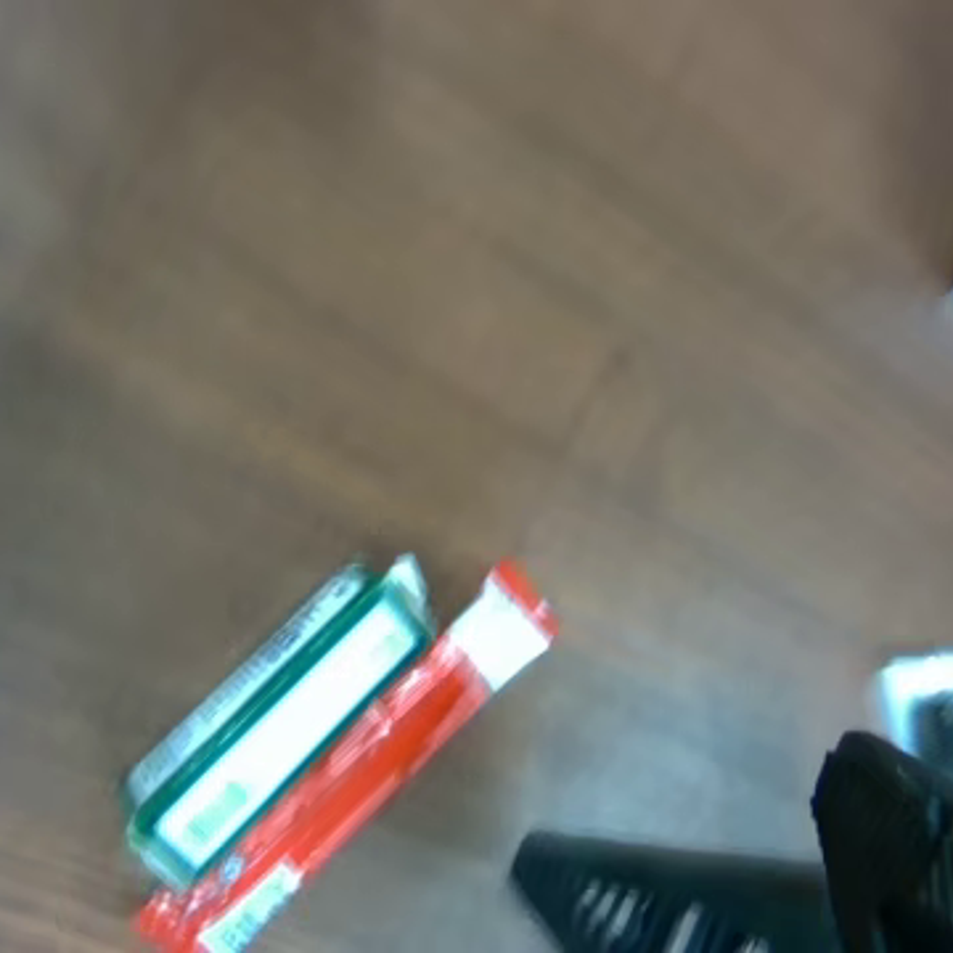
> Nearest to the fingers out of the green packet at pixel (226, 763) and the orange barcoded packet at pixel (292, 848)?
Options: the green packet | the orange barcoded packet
the green packet
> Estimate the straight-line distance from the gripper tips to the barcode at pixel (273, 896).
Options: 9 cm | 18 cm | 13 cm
18 cm
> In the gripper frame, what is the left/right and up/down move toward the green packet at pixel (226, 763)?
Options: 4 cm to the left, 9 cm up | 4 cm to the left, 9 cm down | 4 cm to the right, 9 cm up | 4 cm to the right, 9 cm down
4 cm to the left, 9 cm down
